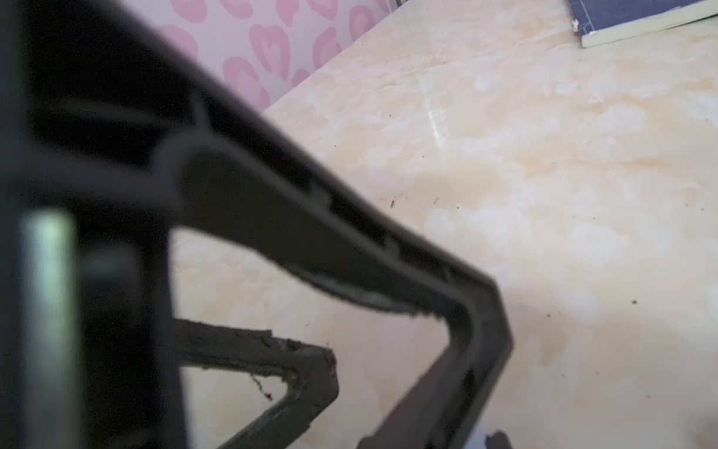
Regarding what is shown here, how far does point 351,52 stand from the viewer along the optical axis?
0.459 m

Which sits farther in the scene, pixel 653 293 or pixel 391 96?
pixel 391 96

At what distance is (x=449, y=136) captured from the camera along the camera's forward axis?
9.98 inches

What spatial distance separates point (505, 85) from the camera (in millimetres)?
273

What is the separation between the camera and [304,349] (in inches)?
4.96

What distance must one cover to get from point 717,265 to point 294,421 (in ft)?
0.497

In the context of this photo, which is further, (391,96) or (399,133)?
(391,96)

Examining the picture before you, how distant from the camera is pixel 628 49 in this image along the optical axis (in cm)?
24.3

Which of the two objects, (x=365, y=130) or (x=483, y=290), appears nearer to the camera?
(x=483, y=290)

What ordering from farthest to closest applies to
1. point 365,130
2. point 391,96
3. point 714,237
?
point 391,96 → point 365,130 → point 714,237

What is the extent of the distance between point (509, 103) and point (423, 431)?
0.801ft

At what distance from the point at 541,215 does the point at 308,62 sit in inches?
18.09

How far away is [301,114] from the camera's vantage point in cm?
37.7

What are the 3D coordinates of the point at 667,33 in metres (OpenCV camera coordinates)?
(0.210, -0.123, 0.239)

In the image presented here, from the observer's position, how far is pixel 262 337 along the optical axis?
0.396ft

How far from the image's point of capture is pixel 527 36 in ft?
1.044

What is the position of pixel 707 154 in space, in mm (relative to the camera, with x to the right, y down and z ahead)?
(160, -31, 156)

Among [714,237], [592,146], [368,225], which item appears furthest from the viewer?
[592,146]

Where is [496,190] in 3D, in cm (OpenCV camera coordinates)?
(7.3, -1.7, 19.8)

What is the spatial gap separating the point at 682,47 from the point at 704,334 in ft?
0.666

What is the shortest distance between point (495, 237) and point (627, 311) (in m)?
0.063

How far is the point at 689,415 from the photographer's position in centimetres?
9.6

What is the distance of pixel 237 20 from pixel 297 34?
80mm
